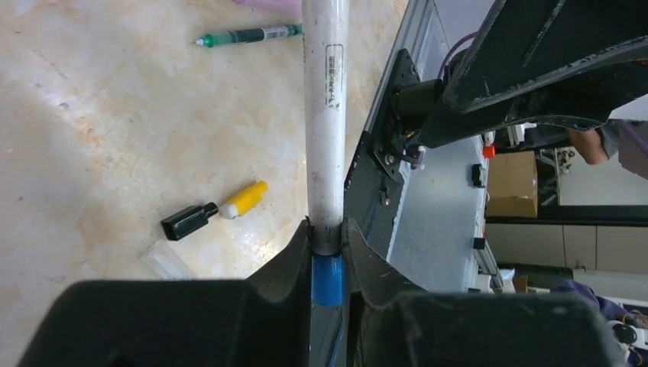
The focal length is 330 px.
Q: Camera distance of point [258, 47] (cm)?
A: 26.4 cm
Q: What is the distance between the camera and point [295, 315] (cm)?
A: 6.4 cm
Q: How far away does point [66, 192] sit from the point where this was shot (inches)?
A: 6.2 in
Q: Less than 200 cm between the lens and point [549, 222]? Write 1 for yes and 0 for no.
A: 0
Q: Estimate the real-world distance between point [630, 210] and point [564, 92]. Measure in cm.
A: 472.5 cm
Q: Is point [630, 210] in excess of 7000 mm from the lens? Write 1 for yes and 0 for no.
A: 0
